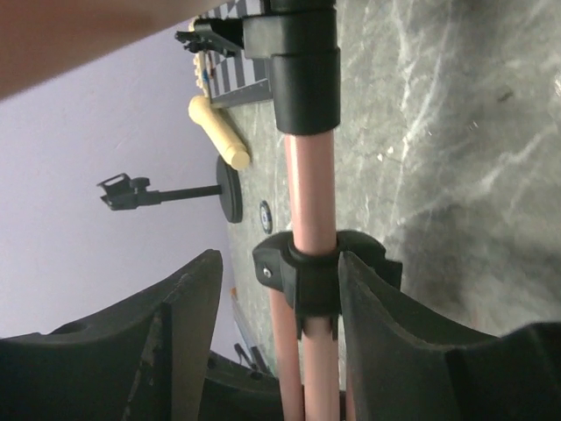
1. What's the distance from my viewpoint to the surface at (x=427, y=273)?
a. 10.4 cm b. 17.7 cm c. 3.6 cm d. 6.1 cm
b
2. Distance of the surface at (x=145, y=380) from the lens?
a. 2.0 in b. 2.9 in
b
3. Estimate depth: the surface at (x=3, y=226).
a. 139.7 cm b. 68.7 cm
b
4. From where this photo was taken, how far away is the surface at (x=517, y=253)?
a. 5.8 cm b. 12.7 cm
b
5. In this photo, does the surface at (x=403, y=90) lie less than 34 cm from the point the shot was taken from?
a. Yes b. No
a
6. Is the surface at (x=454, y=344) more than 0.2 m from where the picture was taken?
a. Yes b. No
b
